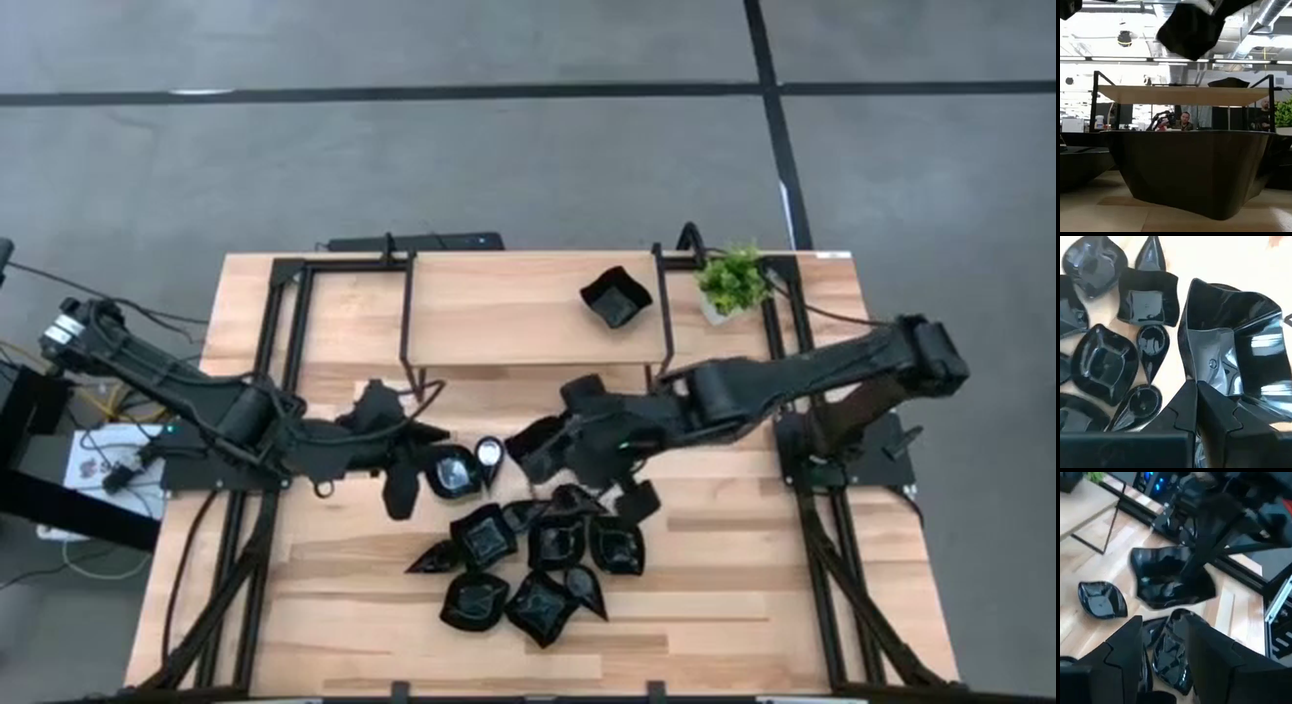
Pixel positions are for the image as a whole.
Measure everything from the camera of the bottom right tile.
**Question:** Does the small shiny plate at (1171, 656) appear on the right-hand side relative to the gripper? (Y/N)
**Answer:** Y

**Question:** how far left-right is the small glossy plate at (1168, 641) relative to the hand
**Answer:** Right by 3.3 cm

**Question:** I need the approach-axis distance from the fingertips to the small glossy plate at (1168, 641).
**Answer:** 24.1 cm

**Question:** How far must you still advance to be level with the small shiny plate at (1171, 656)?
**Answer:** 21.4 cm

